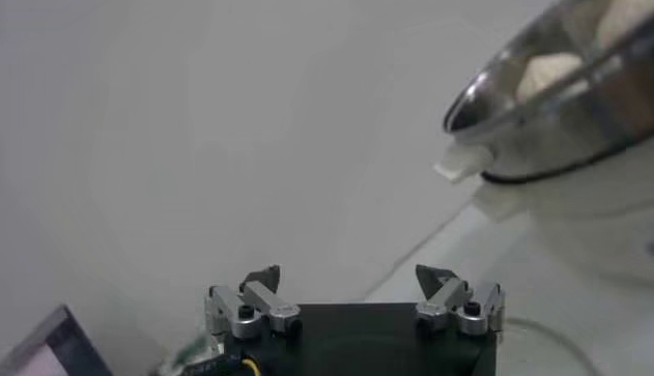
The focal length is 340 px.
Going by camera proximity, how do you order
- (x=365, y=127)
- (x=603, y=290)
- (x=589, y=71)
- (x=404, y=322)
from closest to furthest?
1. (x=404, y=322)
2. (x=589, y=71)
3. (x=603, y=290)
4. (x=365, y=127)

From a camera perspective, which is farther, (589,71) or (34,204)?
(34,204)

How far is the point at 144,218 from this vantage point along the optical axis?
0.735m

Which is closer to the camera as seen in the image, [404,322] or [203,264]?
[404,322]

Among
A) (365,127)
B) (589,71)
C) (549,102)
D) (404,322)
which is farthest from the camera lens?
(365,127)

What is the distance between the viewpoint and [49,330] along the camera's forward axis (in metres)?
0.687

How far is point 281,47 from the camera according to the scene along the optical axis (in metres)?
0.680

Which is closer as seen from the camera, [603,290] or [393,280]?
[603,290]

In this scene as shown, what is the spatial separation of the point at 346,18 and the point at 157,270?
668 millimetres

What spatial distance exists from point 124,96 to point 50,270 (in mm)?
425

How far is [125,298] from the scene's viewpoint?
2.500 ft

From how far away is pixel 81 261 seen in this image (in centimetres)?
75.1

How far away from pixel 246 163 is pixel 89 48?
0.387 meters

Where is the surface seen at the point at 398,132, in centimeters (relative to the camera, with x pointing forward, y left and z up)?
(70.0, -14.7, 11.5)

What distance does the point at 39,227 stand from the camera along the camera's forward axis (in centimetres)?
74.0

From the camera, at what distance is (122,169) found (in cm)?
72.1

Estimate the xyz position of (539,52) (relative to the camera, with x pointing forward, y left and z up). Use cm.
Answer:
(43.0, -27.2, 17.3)

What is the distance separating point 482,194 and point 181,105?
0.596 metres

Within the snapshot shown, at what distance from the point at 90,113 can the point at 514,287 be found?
0.831 metres

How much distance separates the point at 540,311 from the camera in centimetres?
37.7

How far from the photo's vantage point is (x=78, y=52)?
0.691m

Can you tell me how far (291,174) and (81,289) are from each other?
54.3 cm

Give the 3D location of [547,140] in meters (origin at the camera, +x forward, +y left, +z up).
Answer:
(0.267, -0.176, 0.038)
